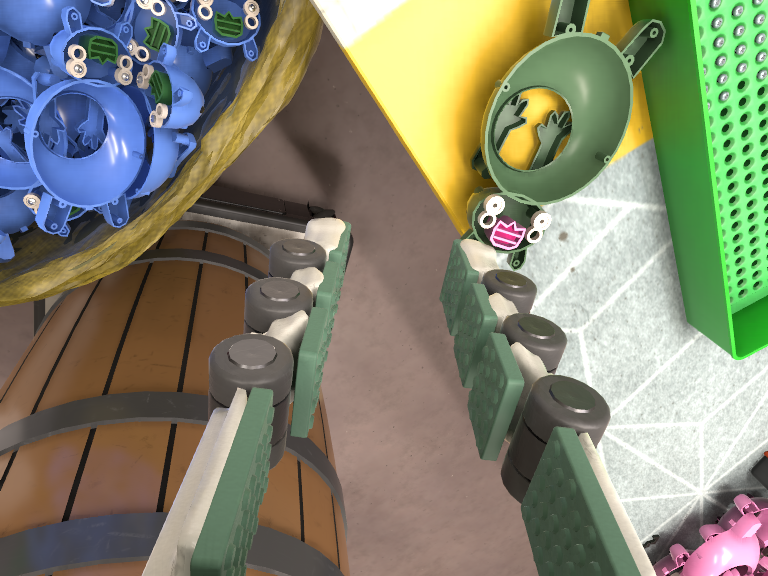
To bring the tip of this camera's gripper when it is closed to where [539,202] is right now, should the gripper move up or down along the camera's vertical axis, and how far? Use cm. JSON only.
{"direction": "up", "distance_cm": 4.7}

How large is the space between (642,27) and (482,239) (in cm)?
12.6

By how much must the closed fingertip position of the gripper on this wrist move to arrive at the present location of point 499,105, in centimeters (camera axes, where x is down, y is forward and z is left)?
(-9.6, 11.8, -5.6)

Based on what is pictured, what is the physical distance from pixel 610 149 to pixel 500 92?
76 millimetres

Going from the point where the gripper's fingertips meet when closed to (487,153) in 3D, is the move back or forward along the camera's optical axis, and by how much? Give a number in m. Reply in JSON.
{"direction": "forward", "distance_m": 0.107}

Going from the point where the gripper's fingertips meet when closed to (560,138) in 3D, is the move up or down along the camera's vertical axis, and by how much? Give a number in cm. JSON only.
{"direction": "up", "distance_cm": 8.5}

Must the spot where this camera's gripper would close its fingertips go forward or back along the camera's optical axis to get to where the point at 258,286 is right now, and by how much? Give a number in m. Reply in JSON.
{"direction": "back", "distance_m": 0.036}

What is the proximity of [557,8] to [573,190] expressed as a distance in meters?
0.091

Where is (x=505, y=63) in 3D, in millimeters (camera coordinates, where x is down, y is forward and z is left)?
(-117, 267, -63)

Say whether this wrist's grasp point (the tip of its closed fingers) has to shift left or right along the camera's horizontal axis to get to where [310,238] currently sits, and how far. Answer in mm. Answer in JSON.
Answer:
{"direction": "left", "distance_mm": 25}

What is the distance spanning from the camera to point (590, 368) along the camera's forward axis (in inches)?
15.55

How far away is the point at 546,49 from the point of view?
24.9 centimetres

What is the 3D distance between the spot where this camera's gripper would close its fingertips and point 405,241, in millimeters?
934

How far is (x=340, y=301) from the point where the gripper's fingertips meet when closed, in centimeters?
97.0

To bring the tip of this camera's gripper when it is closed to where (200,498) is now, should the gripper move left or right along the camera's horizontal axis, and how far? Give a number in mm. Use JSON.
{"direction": "left", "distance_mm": 28}

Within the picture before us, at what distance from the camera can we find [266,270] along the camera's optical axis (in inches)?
29.59

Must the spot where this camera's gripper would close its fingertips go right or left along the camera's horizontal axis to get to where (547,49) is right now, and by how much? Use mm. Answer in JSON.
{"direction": "right", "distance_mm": 75}

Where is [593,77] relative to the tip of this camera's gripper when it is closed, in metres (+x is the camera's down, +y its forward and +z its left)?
(-0.109, 0.115, -0.104)

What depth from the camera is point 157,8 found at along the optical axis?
33.9 centimetres

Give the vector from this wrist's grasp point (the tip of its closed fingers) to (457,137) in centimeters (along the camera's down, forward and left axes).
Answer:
(-8.3, 13.1, -3.6)
